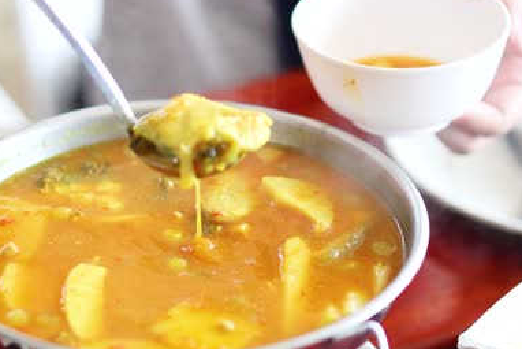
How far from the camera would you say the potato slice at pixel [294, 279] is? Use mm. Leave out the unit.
686
